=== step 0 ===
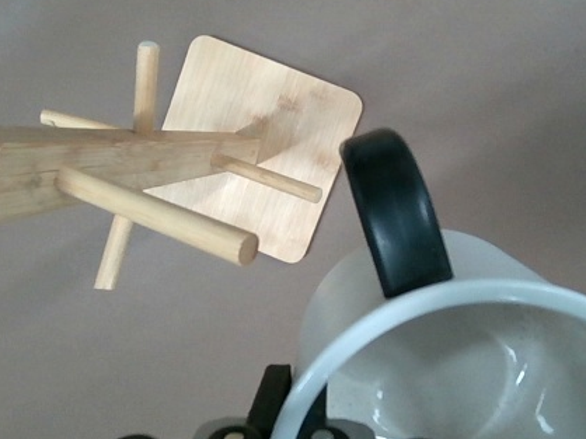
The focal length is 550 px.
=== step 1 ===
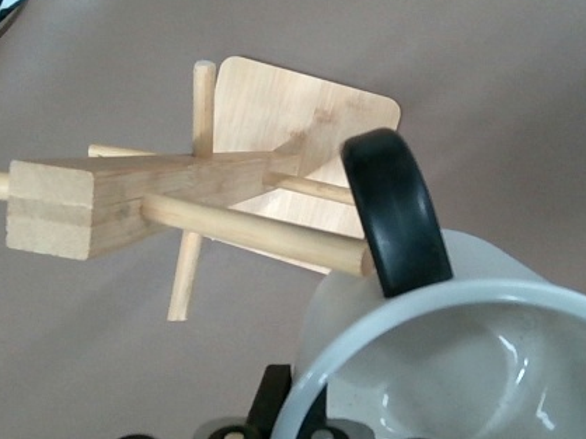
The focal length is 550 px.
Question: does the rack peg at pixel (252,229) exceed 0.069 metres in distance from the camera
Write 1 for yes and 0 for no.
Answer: 1

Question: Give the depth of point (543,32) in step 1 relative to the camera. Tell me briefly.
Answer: Around 0.429 metres.

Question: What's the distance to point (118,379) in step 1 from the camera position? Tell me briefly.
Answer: About 0.543 metres.

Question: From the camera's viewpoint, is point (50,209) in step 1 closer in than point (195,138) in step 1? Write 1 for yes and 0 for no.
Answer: 1

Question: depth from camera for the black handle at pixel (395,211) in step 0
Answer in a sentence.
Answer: The black handle at pixel (395,211) in step 0 sits about 0.119 metres away.

